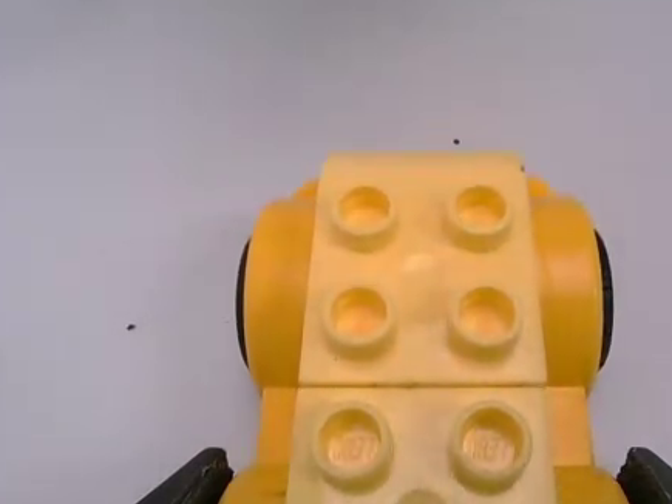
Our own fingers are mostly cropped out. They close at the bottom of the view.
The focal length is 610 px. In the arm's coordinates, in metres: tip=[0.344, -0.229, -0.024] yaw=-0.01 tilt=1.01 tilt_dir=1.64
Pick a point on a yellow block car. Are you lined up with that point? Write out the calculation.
Yellow block car: pixel (425, 410)
Spot straight below the gripper: (417, 486)
Gap right in the image ≈ 0.004 m
Gap up in the image ≈ 0.003 m
Image right, in the arm's axes = (cos(yaw), sin(yaw)) = (cos(-0.01), sin(-0.01)) = (1.000, -0.010)
Image up, in the arm's axes = (-sin(yaw), cos(yaw)) = (0.010, 1.000)
Move = gap right * image right + gap up * image up = 0.004 * (1.000, -0.010) + 0.003 * (0.010, 1.000) = (0.004, 0.003) m
Goal = tip + move = (0.344, -0.229) + (0.004, 0.003) = (0.348, -0.226) m
Distance to move = sqrt(0.004^2 + 0.003^2) = 0.005 m
Lined up (within 0.02 m)? 0.005 < 0.02, so yes
